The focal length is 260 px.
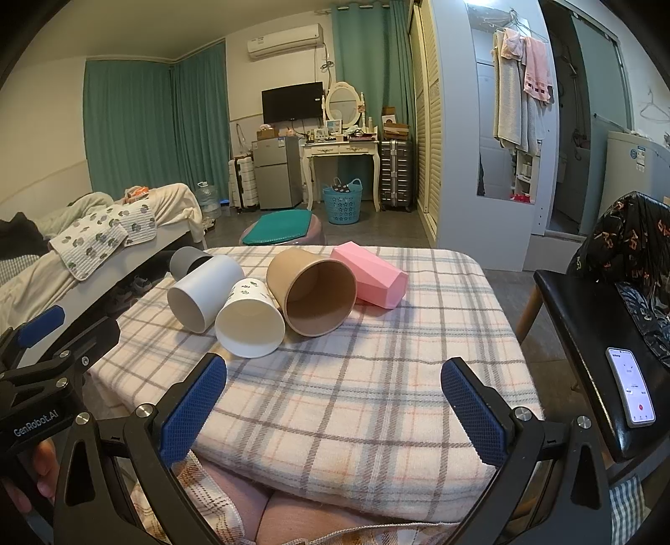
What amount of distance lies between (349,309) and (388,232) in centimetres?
176.8

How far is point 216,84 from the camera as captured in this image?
2.386 m

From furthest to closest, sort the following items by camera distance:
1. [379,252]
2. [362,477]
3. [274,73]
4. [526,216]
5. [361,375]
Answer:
[274,73]
[526,216]
[379,252]
[361,375]
[362,477]

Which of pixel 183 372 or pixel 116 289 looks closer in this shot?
pixel 183 372

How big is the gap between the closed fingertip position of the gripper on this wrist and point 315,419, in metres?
0.103

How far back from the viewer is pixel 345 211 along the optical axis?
2.080 m

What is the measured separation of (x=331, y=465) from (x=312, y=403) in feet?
0.204

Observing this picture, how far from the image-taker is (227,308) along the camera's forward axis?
0.233m

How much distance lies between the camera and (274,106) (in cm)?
240.1

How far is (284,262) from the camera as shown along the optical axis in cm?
29.2

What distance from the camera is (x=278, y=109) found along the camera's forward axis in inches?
95.23

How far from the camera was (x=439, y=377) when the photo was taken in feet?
0.721

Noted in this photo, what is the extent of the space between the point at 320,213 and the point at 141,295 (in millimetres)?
1766

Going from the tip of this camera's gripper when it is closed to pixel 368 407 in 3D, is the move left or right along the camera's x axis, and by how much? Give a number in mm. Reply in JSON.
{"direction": "right", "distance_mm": 27}

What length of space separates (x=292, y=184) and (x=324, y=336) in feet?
8.714

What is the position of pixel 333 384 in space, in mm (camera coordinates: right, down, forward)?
(-2, 95, 227)

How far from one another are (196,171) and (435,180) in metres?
3.227

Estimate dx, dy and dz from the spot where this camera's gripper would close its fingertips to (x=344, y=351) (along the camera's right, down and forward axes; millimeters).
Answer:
(9, 36, 134)

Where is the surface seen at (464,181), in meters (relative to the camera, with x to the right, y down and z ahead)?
(0.675, -0.521, 1.154)

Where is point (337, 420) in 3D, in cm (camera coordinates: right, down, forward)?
(0.2, 11.5, 19.2)

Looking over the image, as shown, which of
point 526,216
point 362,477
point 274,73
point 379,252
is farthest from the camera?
point 274,73

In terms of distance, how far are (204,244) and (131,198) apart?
2.278ft

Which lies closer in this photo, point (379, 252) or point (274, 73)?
point (379, 252)

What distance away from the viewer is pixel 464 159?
1.096m

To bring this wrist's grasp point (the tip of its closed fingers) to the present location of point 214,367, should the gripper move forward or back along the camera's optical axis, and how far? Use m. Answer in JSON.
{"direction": "back", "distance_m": 0.035}

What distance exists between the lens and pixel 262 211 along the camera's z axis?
2.805 meters

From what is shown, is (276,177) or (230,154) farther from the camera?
(230,154)
